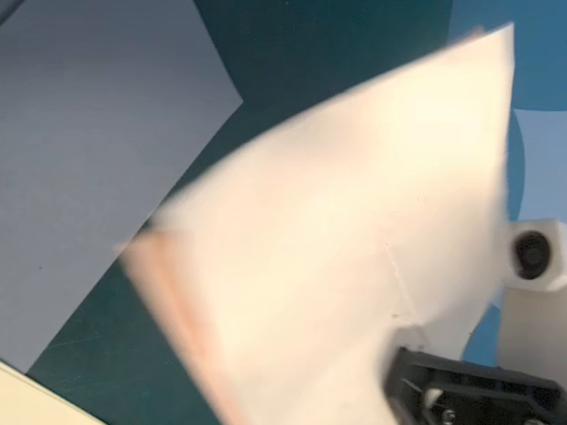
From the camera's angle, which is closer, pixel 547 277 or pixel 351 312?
pixel 351 312

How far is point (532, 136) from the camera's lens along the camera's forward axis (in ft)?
1.51

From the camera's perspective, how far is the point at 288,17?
0.25 metres

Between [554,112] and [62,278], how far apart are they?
18.15 inches

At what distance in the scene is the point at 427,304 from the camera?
158 millimetres

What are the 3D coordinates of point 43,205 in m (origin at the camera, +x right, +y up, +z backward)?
(-0.081, 0.003, -0.172)

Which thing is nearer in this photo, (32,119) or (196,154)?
(32,119)

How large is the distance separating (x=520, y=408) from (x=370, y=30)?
0.25 m

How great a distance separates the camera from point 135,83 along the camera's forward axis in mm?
188

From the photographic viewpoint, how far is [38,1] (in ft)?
0.50

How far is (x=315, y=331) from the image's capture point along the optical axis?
5.08 inches

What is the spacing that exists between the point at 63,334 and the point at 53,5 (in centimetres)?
11.2

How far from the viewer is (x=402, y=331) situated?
5.92 inches

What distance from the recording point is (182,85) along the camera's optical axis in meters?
0.21

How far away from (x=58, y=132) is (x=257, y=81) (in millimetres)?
106

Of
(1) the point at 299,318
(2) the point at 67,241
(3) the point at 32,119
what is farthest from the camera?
(2) the point at 67,241

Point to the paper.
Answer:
[334, 249]

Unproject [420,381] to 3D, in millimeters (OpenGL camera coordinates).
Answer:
(46, -52, -149)
